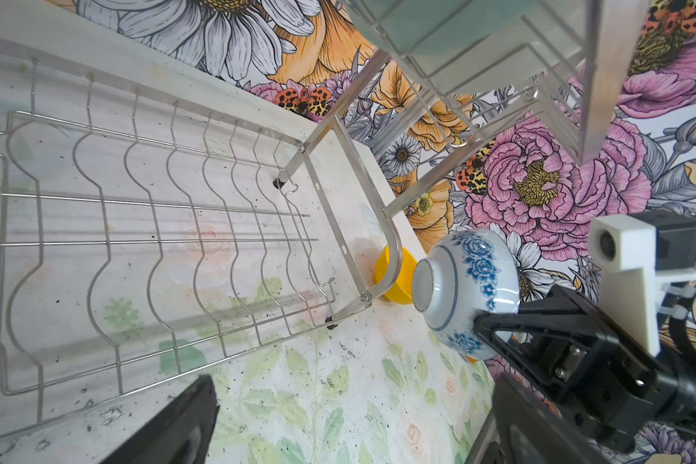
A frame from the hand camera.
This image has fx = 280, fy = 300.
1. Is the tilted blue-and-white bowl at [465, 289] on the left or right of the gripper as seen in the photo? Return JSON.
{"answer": "right"}
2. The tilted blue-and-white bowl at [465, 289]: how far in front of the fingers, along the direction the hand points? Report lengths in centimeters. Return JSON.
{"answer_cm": 12.7}
